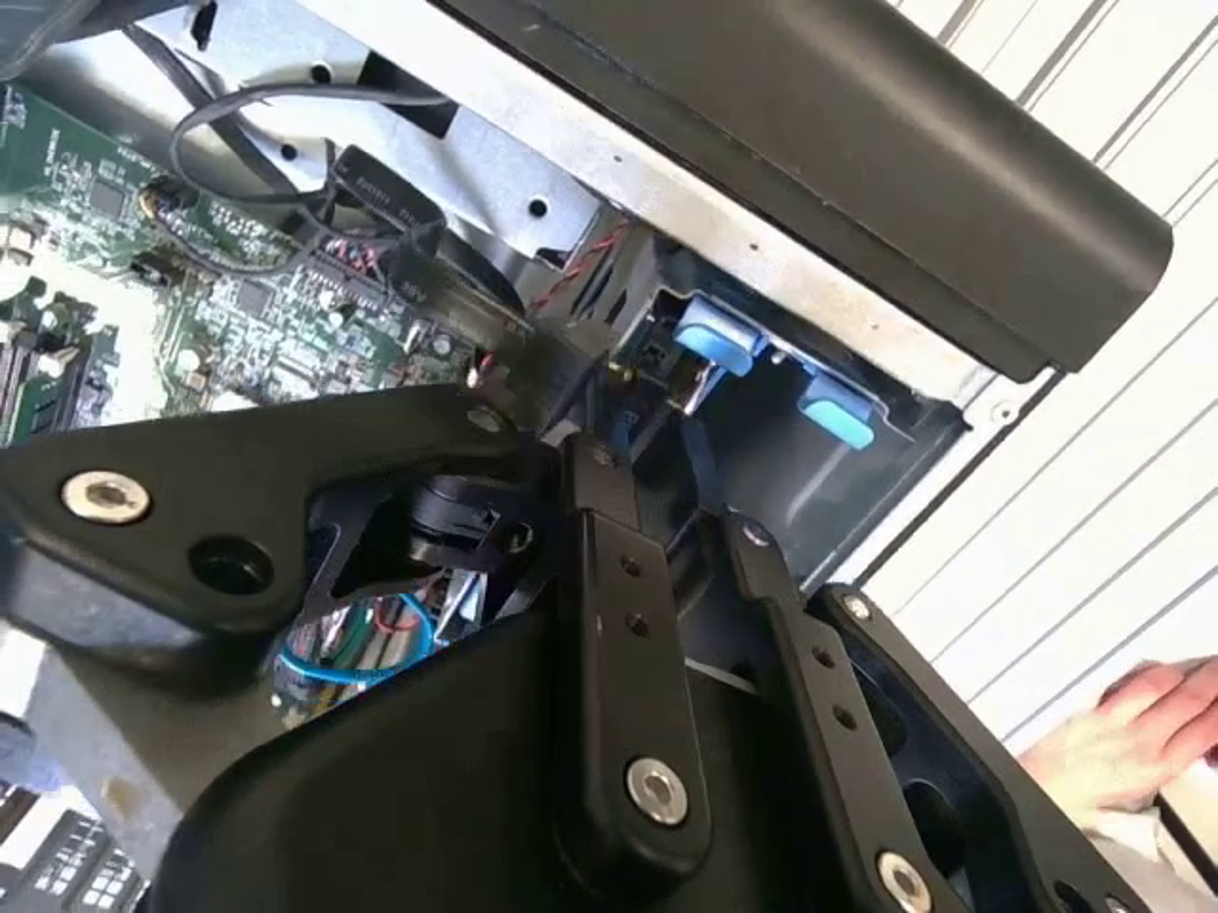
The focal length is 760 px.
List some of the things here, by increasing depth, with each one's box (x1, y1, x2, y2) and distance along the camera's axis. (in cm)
- blue plastic latch: [676, 297, 761, 377]; 15.0 cm
- blue plastic latch: [799, 373, 875, 451]; 15.6 cm
- black cable: [169, 84, 449, 205]; 18.8 cm
- black cable: [124, 27, 297, 192]; 27.5 cm
- black cable: [152, 213, 324, 278]; 28.5 cm
- green circuit board: [0, 282, 118, 443]; 28.8 cm
- green circuit board: [0, 84, 472, 417]; 29.8 cm

